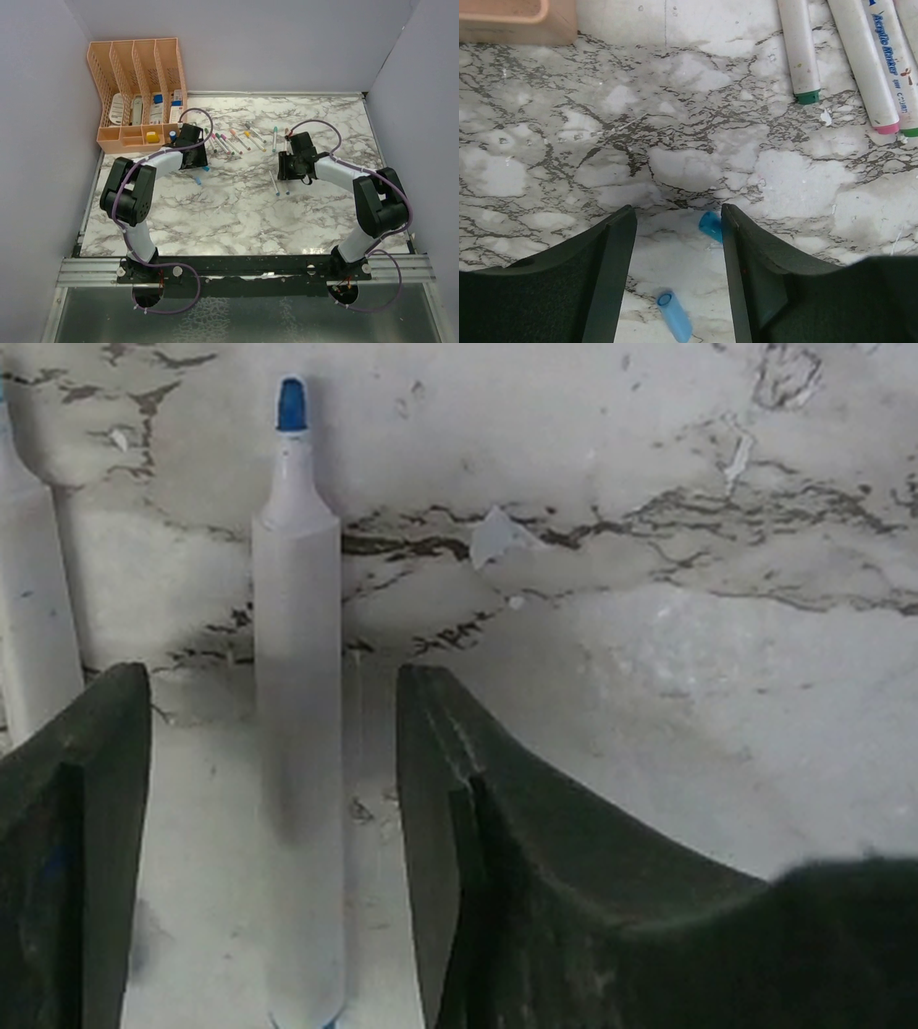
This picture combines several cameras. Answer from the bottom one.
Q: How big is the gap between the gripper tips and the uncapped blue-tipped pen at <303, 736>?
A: 11 mm.
